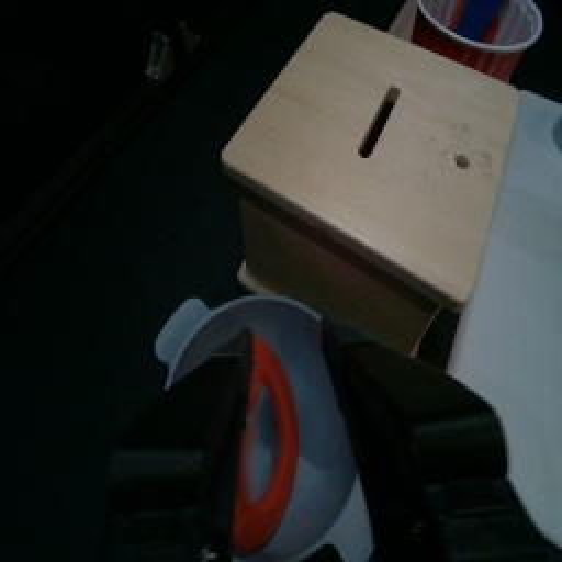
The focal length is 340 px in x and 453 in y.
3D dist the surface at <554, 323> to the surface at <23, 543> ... 43.6 centimetres.
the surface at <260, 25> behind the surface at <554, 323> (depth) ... 29.4 centimetres.
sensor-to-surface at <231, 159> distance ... 23.4 centimetres.
